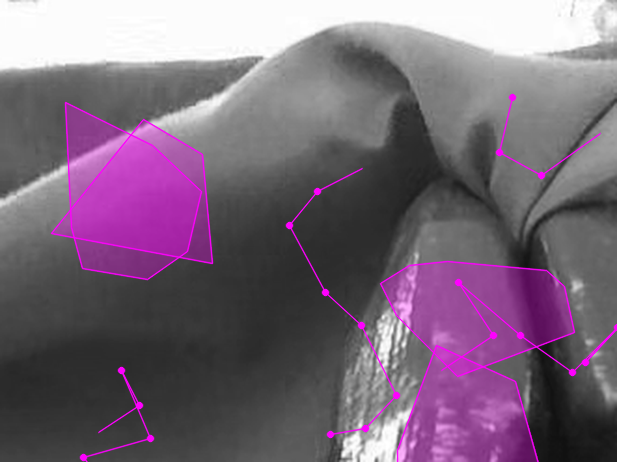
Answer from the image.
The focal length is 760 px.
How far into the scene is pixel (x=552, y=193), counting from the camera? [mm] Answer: 67
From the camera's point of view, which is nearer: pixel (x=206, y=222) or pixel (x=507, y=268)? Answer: pixel (x=507, y=268)
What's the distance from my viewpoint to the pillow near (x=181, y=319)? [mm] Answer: 96
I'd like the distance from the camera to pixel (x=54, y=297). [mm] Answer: 93
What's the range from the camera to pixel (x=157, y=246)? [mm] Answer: 91
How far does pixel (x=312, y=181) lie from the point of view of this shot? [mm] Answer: 90
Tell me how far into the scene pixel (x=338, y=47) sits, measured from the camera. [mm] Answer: 91
